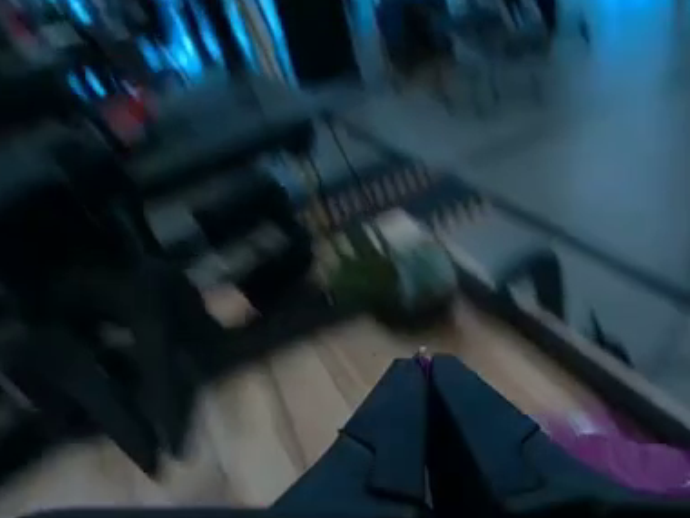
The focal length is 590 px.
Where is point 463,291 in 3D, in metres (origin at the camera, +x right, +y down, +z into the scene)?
(0.133, 0.037, 0.662)

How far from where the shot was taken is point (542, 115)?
11.835ft

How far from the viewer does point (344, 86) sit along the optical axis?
4.68 meters

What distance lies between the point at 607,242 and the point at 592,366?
1.95 meters

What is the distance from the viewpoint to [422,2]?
4.44 m

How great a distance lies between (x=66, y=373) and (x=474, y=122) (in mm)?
3784

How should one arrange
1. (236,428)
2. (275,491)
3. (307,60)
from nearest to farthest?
(275,491) < (236,428) < (307,60)

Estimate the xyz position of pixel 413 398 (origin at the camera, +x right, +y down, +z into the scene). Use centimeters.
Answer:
(1.0, 2.0, 8.5)

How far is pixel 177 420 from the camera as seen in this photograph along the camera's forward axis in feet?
0.66

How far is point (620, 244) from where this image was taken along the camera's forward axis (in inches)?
88.10

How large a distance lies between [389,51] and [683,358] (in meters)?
3.74

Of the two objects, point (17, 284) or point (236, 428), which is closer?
point (17, 284)

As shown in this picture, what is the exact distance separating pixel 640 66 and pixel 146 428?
4441mm

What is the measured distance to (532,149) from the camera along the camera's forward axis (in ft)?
10.47

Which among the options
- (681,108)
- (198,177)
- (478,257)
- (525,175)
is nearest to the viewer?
(198,177)

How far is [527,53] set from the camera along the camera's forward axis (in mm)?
4572

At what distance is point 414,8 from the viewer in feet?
14.70

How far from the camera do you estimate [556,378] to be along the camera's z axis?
1.699ft

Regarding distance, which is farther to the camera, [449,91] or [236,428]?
[449,91]

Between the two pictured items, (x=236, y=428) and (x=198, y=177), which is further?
(x=198, y=177)

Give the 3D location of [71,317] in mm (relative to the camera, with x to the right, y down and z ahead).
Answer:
(-114, 24, 247)

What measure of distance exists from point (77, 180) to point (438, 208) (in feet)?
8.79

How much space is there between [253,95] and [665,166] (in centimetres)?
226.7
